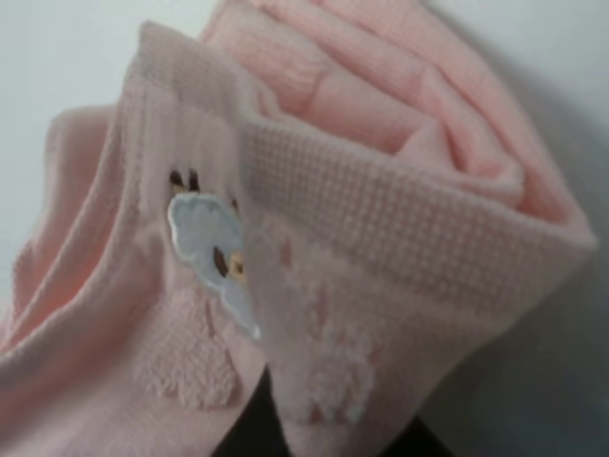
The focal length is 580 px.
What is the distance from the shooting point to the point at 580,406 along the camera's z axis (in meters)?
0.104

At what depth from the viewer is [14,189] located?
26.9cm

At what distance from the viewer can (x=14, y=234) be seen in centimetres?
27.3

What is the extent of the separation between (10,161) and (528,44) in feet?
0.791

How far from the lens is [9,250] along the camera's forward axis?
280mm

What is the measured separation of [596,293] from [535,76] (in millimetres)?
40

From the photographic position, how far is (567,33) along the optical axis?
0.332 feet

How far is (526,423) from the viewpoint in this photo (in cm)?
11.1

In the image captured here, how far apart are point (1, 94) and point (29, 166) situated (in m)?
0.044

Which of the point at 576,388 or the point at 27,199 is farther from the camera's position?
the point at 27,199

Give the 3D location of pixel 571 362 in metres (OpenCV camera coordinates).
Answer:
(0.048, 0.024, 0.105)

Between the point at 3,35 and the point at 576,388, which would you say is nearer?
the point at 576,388

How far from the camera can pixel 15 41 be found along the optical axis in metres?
0.257

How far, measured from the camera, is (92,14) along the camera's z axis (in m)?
0.210

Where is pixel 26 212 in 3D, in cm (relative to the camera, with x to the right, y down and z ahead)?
(-12.6, -0.8, 26.3)

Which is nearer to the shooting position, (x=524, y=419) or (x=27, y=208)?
(x=524, y=419)

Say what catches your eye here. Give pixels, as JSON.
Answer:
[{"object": "pink towel", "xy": [381, 237]}]

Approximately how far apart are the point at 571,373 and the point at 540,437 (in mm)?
14
